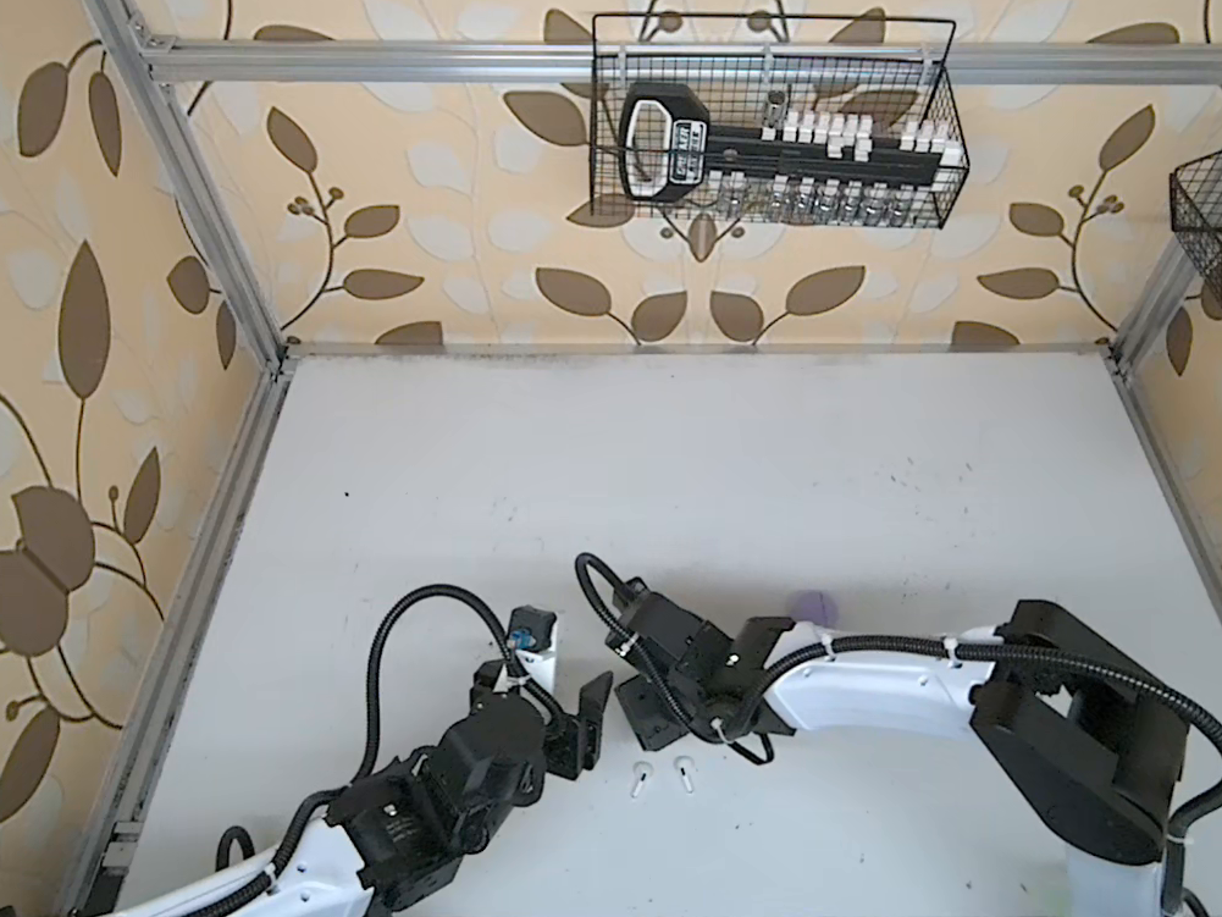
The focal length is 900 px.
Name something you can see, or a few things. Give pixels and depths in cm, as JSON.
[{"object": "black tool rack with handle", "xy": [669, 145], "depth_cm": 84.7}]
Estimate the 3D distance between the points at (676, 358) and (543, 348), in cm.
18.3
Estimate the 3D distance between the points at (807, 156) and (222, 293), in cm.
77.4
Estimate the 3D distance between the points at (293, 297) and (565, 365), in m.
0.376
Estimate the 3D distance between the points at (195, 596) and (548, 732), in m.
0.551
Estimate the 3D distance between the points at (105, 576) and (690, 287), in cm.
75.1
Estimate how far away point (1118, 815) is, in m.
0.472
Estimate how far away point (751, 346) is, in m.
1.257
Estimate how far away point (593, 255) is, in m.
1.140
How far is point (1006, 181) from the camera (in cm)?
105.7
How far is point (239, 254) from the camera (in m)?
1.143
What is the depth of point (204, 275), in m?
1.124
